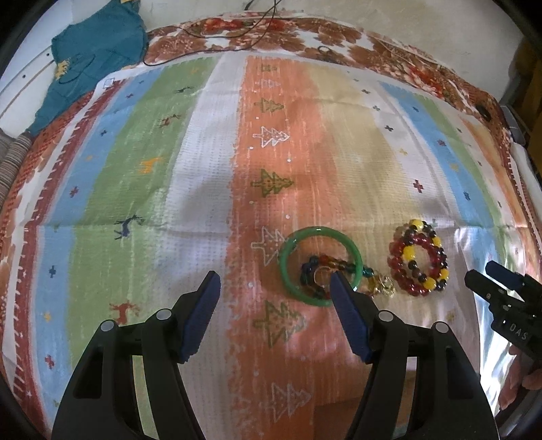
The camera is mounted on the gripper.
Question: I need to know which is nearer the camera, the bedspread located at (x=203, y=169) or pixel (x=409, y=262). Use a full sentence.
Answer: Of the bedspread located at (x=203, y=169) and pixel (x=409, y=262), the camera is closer to pixel (x=409, y=262).

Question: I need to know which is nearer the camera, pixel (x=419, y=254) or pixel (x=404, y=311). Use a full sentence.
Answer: Of pixel (x=419, y=254) and pixel (x=404, y=311), the camera is closer to pixel (x=404, y=311).

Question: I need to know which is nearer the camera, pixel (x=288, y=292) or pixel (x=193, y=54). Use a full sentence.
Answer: Of pixel (x=288, y=292) and pixel (x=193, y=54), the camera is closer to pixel (x=288, y=292).

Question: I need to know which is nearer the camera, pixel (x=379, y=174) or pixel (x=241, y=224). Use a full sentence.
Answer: Of pixel (x=379, y=174) and pixel (x=241, y=224), the camera is closer to pixel (x=241, y=224).

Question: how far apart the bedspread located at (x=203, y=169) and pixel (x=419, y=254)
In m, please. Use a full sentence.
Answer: The 3D distance between the bedspread located at (x=203, y=169) and pixel (x=419, y=254) comes to 0.255 m.

